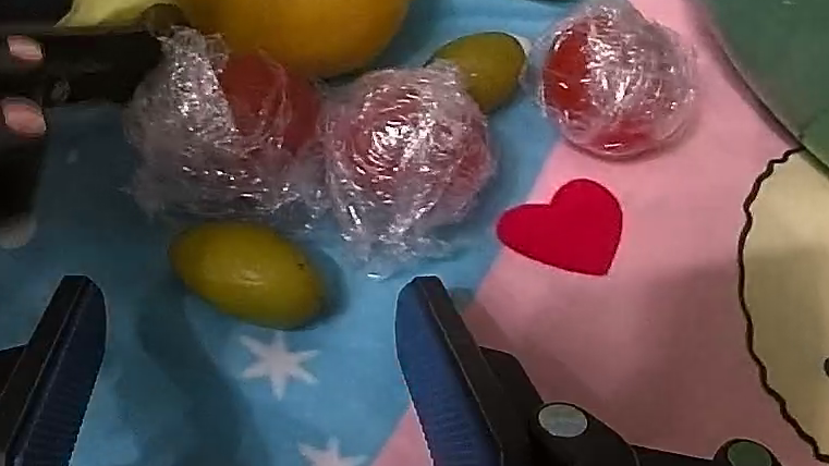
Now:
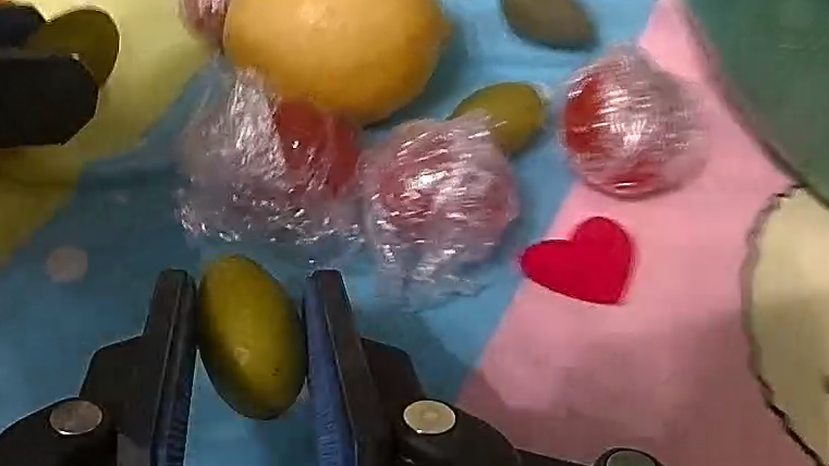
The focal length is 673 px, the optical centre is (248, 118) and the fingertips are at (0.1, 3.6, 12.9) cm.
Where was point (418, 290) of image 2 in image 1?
[388, 254]
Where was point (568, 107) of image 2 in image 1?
[549, 61]
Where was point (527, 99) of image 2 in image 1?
[505, 51]
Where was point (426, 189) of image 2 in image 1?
[393, 143]
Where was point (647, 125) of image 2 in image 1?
[635, 82]
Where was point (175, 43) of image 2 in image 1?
out of view
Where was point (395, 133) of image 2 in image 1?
[359, 84]
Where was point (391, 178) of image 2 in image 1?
[355, 131]
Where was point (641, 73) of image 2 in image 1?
[628, 26]
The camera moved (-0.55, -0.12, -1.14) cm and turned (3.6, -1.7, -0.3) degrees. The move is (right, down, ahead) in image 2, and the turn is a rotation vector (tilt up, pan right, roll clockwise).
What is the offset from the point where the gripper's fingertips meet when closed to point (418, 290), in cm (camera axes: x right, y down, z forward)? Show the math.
In image 1: (388, 254)
Lens distortion: too large to triangulate
Depth: about 14.1 cm
Right of the camera: about 3.7 cm
Down from the camera: about 3.8 cm
Offset = (right, down, depth) - fingertips = (3.7, 3.8, 14.1) - (0.1, 3.6, 12.9) = (3.6, 0.2, 1.2) cm
Would closing now pinch that exact spot? maybe
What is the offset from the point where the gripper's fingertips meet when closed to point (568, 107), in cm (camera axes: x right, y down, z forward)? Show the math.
In image 1: (549, 61)
Lens distortion: too large to triangulate
Depth: about 15.1 cm
Right of the camera: about 7.8 cm
Down from the camera: about -0.3 cm
Offset = (right, down, depth) - fingertips = (7.8, -0.3, 15.1) - (0.1, 3.6, 12.9) = (7.7, -3.9, 2.2) cm
Would closing now pinch that exact spot? no
